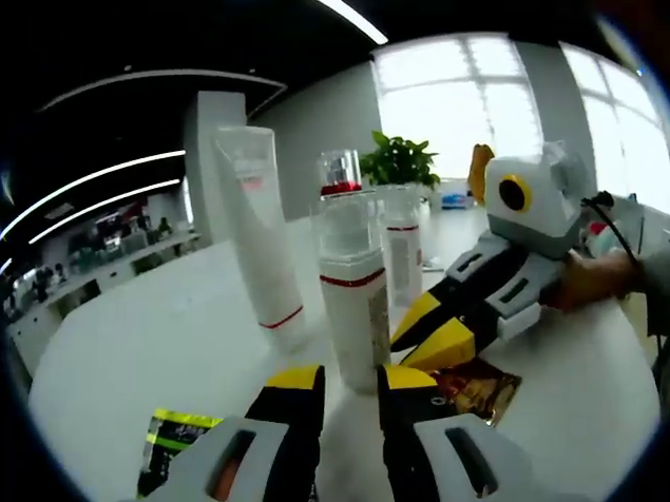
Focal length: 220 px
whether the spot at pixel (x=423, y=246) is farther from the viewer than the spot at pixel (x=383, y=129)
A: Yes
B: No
B
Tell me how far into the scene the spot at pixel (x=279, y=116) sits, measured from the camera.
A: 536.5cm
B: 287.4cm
B
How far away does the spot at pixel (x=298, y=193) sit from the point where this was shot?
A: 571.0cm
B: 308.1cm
B
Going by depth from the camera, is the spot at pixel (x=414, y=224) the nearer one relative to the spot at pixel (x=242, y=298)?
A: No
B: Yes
B
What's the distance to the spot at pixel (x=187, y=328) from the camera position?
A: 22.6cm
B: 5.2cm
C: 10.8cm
A
